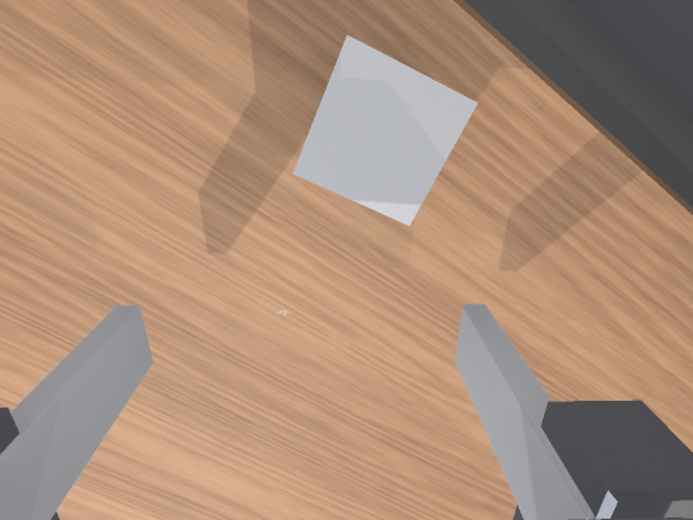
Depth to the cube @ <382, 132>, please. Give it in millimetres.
83 millimeters
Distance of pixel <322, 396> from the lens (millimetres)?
154 millimeters
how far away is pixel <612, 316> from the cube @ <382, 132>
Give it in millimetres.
112 millimeters
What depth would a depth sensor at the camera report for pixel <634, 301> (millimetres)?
133 millimeters
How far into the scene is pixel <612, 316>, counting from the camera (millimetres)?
136 millimeters
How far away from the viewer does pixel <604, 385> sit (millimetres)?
149 millimeters
